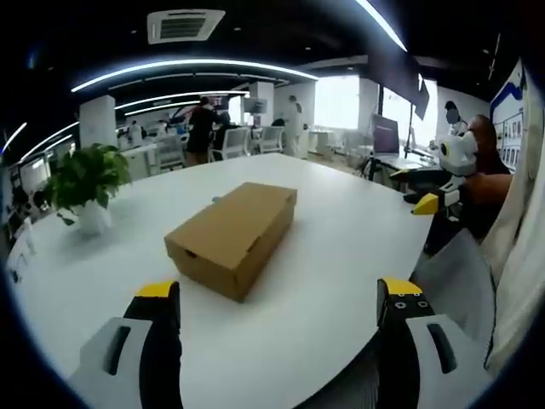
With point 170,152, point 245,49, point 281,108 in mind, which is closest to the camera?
point 170,152

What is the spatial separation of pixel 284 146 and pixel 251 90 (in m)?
3.568

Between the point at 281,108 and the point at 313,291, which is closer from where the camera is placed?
the point at 313,291

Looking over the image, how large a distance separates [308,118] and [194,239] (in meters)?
5.947

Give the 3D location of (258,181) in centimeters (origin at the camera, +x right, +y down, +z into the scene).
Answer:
(-9.0, -9.2, 77.8)

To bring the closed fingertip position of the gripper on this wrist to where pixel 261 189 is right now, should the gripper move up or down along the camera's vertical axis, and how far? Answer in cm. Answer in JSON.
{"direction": "up", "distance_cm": 8.5}

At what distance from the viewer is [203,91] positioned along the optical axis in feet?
17.325

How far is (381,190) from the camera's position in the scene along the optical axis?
0.727m

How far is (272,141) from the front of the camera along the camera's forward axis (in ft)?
11.052

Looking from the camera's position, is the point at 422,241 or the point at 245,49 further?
the point at 245,49

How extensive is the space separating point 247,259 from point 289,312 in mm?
112

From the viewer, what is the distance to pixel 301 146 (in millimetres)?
3986

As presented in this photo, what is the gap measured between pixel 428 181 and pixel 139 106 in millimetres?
7332

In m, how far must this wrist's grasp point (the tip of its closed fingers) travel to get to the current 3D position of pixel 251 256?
0.152

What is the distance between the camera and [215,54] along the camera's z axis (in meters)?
2.989

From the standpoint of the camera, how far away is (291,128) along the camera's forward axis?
3496mm

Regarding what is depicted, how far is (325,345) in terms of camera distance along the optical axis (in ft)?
0.629

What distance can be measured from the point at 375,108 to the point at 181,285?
528.7 cm

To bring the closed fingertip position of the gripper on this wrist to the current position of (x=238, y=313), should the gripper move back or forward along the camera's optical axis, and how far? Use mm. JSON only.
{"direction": "forward", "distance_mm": 120}

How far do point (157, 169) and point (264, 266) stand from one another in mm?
3222

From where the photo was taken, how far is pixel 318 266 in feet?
1.130

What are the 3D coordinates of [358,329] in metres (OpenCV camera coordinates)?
(0.123, 0.196, 0.209)

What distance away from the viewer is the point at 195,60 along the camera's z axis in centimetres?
274.5

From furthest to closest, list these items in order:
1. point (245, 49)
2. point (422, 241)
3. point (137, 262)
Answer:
point (245, 49), point (422, 241), point (137, 262)

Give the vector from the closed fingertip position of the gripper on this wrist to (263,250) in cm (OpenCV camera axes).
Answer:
(-2.5, 3.4, 19.2)

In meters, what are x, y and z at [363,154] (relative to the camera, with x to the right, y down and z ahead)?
(1.215, -0.700, 2.340)
